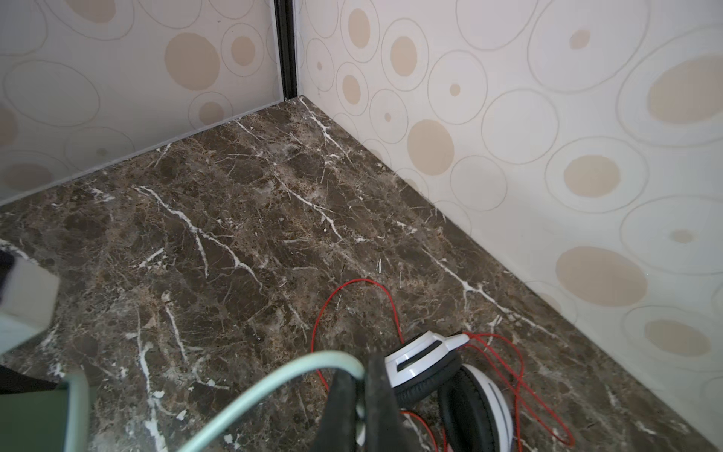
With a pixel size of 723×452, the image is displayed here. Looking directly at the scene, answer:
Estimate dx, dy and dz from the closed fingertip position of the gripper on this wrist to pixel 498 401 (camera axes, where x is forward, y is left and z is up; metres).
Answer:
(0.183, -0.152, -0.133)

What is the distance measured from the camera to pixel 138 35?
17.53 inches

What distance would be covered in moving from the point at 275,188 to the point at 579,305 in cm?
58.4

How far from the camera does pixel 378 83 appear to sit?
513 millimetres

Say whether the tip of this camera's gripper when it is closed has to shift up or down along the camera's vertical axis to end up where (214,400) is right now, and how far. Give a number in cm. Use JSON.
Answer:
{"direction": "down", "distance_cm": 15.7}

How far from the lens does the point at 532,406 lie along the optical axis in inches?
14.46

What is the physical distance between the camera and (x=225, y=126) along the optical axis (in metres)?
0.582

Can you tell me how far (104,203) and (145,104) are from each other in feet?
0.685

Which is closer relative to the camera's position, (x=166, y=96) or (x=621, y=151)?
(x=621, y=151)

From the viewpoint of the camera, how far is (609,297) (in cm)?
39.3

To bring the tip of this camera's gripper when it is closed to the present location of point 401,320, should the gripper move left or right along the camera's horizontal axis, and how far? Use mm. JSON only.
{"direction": "right", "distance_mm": 66}

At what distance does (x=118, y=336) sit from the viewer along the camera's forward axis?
1.104ft

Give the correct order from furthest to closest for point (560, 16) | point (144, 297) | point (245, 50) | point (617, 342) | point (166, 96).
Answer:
point (245, 50), point (166, 96), point (617, 342), point (144, 297), point (560, 16)

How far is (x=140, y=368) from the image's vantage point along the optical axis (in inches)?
12.66

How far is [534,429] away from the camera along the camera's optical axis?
1.155ft

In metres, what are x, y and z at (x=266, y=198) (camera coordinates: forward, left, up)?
(0.492, 0.184, 0.044)

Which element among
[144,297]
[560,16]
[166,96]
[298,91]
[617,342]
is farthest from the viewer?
[298,91]

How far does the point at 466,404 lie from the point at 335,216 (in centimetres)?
33.6

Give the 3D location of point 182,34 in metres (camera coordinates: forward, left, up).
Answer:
(0.488, 0.344, 0.341)

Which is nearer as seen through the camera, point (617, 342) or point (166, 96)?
point (617, 342)

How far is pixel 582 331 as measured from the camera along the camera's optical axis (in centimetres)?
44.2

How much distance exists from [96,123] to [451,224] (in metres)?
0.714

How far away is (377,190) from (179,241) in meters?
0.372

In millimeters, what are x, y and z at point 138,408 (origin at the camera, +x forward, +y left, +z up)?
(301, 265, -206)

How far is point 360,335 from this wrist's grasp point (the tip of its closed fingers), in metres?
0.308

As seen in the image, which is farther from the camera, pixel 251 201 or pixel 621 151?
pixel 251 201

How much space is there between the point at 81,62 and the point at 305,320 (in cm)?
54.3
